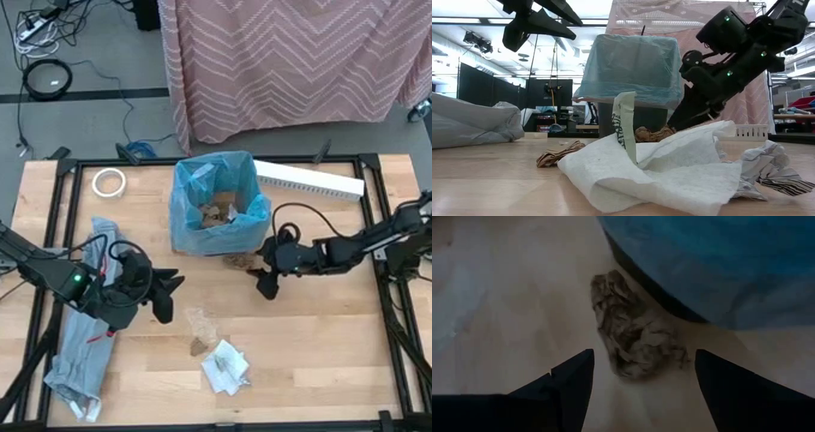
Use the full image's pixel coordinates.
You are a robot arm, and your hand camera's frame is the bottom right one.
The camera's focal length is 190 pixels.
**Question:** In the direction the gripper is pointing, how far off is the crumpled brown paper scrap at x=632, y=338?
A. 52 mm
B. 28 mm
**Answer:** B

